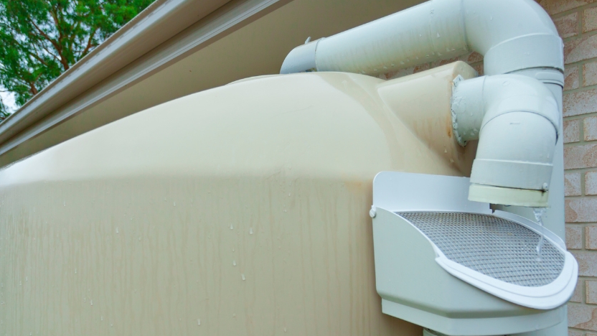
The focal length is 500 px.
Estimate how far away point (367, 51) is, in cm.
74.9
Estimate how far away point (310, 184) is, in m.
0.558
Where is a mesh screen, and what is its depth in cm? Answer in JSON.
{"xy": [491, 246], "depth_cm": 52.8}
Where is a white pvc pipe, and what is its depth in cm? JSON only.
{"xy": [443, 36], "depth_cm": 67.6}
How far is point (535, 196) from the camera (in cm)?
52.0
